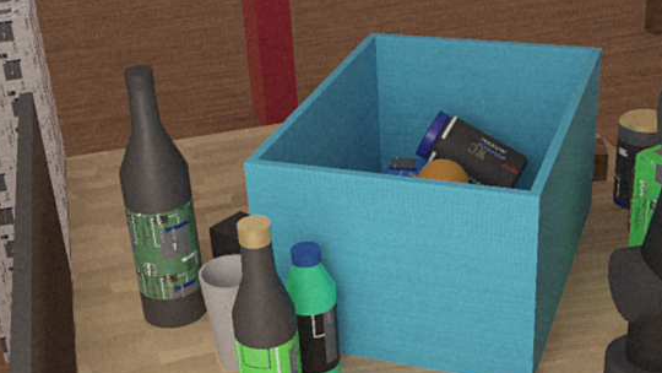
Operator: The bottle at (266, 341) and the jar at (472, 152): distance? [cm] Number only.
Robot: 45.3
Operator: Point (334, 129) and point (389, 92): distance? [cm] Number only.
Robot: 16.8
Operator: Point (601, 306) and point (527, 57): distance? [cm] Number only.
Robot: 33.3
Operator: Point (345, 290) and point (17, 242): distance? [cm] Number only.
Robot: 37.8
